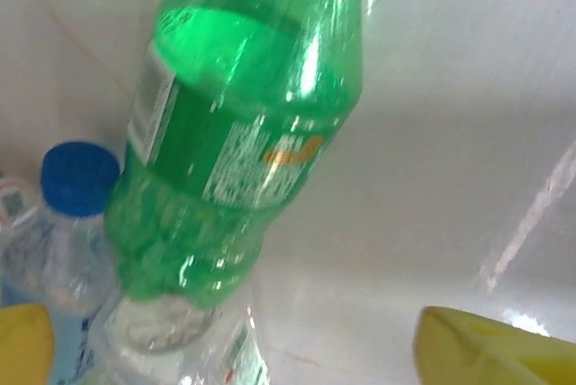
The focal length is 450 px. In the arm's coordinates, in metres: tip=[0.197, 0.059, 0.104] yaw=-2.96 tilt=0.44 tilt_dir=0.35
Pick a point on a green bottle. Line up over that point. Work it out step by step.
Green bottle: pixel (250, 85)
Going straight down, the gripper lands at: (339, 144)
Gap right in the picture: about -0.012 m
Gap up in the picture: about 0.040 m
Picture right, in the arm's axes = (cos(yaw), sin(yaw)) = (cos(-2.96), sin(-2.96)) = (-0.984, -0.181)
Picture up, in the arm's axes = (-sin(yaw), cos(yaw)) = (0.181, -0.984)
Move = gap right * picture right + gap up * picture up = -0.012 * (-0.984, -0.181) + 0.040 * (0.181, -0.984) = (0.019, -0.037) m
Target = tip + move = (0.197, 0.059) + (0.019, -0.037) = (0.216, 0.022) m
Length of the move = sqrt(0.019^2 + (-0.037)^2) = 0.042 m
Lined up before moving (within 0.02 m)? 0.042 >= 0.02, so no
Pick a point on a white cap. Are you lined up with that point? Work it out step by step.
White cap: pixel (1, 201)
Going straight down, the gripper lands at: (339, 144)
Gap right in the picture: about -0.154 m
Gap up in the picture: about -0.051 m
Picture right, in the arm's axes = (cos(yaw), sin(yaw)) = (cos(-2.96), sin(-2.96)) = (-0.984, -0.181)
Picture up, in the arm's axes = (-sin(yaw), cos(yaw)) = (0.181, -0.984)
Move = gap right * picture right + gap up * picture up = -0.154 * (-0.984, -0.181) + (-0.051) * (0.181, -0.984) = (0.142, 0.078) m
Target = tip + move = (0.197, 0.059) + (0.142, 0.078) = (0.339, 0.137) m
Length of the move = sqrt(0.142^2 + 0.078^2) = 0.162 m
Lined up (within 0.02 m)? 0.162 >= 0.02, so no
